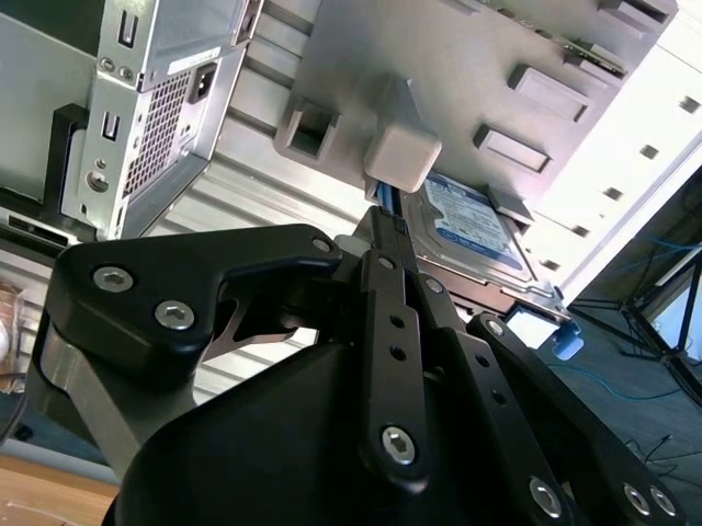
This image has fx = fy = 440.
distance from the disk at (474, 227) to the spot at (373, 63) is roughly 139 millimeters
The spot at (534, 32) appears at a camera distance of 292 millimeters.
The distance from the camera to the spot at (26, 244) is 206 millimeters.
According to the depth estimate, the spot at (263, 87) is 324 millimeters from the camera.
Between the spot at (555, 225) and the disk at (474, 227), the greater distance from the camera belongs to the spot at (555, 225).
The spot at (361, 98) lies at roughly 321 millimeters from the camera.
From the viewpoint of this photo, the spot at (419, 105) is 321 millimeters away.
